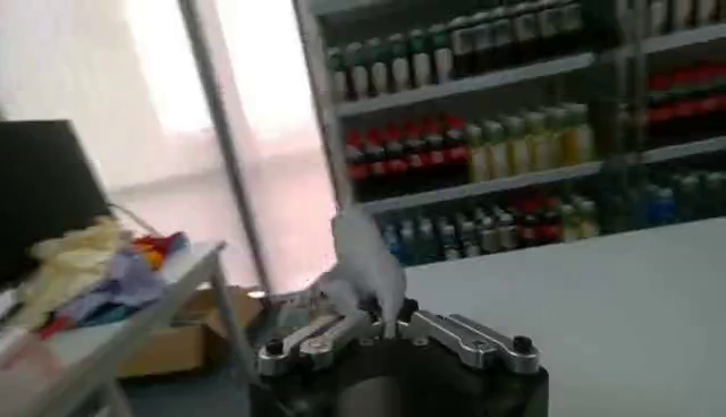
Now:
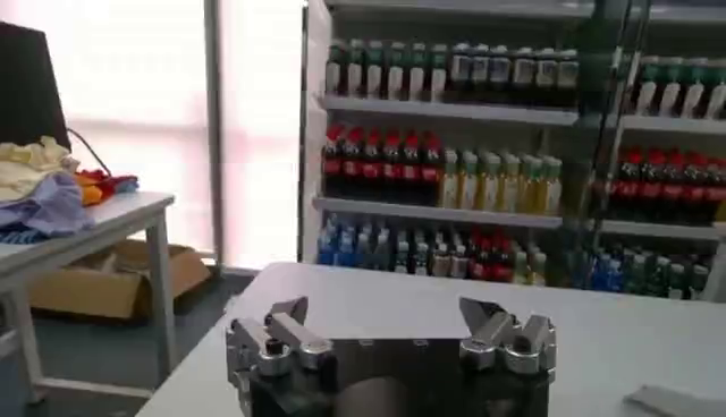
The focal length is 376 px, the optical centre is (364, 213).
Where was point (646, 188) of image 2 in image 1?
[680, 108]
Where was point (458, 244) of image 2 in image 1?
[502, 213]
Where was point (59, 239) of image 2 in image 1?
[148, 308]
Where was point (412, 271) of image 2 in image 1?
[464, 252]
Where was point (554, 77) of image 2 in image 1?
[557, 24]
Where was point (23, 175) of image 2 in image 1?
[96, 256]
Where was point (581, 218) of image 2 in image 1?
[621, 155]
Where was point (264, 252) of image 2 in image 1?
[307, 273]
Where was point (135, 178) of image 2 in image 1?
[181, 233]
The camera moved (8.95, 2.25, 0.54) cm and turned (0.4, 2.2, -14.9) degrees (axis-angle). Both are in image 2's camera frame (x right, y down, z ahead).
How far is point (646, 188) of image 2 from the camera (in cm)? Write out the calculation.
In image 1: (680, 108)
Lens distortion: small
With the camera's turn undone = (680, 108) rotated by (-0.4, -2.2, 14.9) degrees = (671, 194)
Disparity in x = 671 - 646 = 25 px
Pixels from centre = 671 - 364 = 307 px
Depth = (focal length * move right - pixels from centre * move ahead) / disparity = (376 * 8.95 - 307 * 0.54) / 25 = (3365.2 - 165.78) / 25 = 3199.42 / 25 = 128.0 cm
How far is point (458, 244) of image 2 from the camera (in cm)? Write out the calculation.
In image 1: (502, 213)
Lens distortion: small
With the camera's turn undone = (502, 213) rotated by (-0.4, -2.2, 14.9) degrees = (481, 249)
Disparity in x = 481 - 458 = 23 px
Pixels from centre = 481 - 364 = 117 px
Depth = (focal length * move right - pixels from centre * move ahead) / disparity = (376 * 8.95 - 117 * 0.54) / 23 = (3365.2 - 63.18) / 23 = 3302.02 / 23 = 143.6 cm
